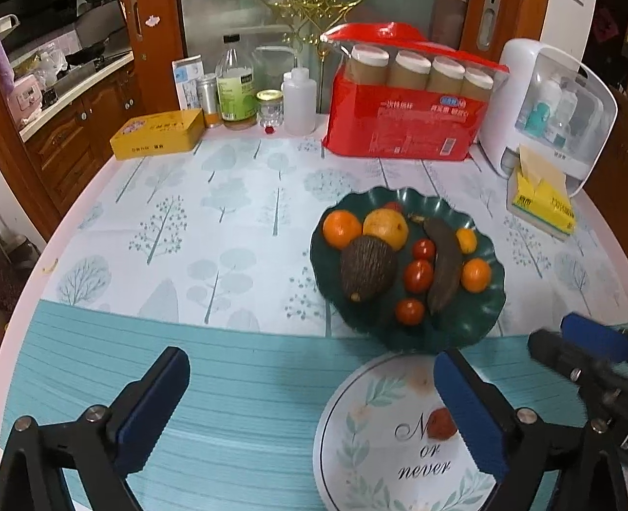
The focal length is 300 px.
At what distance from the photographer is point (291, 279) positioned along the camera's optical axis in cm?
33.5

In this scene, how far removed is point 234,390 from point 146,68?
699 millimetres

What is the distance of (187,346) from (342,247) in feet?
0.65

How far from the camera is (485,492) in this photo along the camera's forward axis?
7.26 inches

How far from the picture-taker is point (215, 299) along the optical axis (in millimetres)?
313

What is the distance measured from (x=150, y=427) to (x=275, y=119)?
1.887 feet

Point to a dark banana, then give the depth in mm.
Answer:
[447, 268], 309 mm

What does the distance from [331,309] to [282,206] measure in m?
0.17

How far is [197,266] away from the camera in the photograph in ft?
1.12

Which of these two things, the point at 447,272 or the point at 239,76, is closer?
the point at 447,272

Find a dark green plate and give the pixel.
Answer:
[412, 341]

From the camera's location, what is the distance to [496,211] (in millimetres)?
434

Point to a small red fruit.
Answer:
(441, 423)

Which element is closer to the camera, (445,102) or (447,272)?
(447,272)

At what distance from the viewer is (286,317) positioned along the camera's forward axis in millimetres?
305

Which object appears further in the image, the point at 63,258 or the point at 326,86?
the point at 326,86

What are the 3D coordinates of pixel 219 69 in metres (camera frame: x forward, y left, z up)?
(0.464, 0.173, 0.350)

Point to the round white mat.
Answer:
[358,462]

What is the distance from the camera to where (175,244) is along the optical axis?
0.36 metres

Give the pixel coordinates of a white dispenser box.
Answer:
(553,107)

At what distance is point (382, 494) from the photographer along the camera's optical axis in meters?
0.20

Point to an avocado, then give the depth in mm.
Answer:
(366, 268), 283 mm

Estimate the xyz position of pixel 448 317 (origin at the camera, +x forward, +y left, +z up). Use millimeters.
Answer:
(304, -150, -67)
